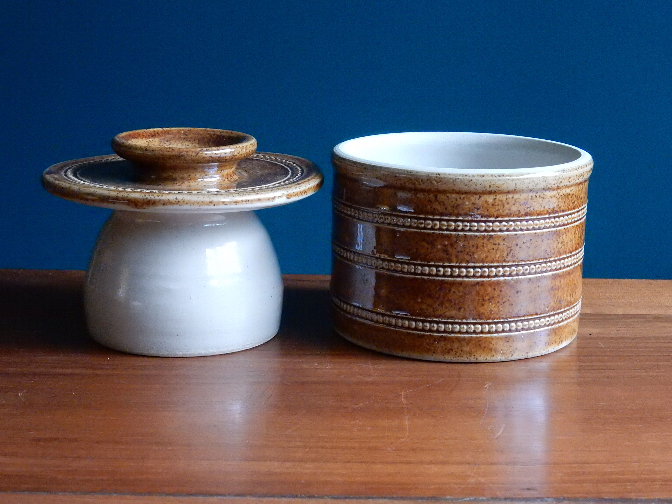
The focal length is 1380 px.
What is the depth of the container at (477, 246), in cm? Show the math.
Endpoints: (332, 243), (584, 243)
Actual span ≈ 12.2 cm
Apparent span = 584 - 332 = 252 px
Depth = focal length × actual span / apparent span = 1380 × 12.2 / 252 = 66.8 cm
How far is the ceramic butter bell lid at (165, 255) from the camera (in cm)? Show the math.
Endpoints: (42, 180), (323, 180)
Actual span ≈ 13.3 cm
Apparent span = 323 - 42 = 281 px
Depth = focal length × actual span / apparent span = 1380 × 13.3 / 281 = 65.3 cm
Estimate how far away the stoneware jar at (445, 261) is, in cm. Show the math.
Endpoints: (331, 246), (583, 246)
Actual span ≈ 12.2 cm
Apparent span = 583 - 331 = 252 px
Depth = focal length × actual span / apparent span = 1380 × 12.2 / 252 = 66.8 cm
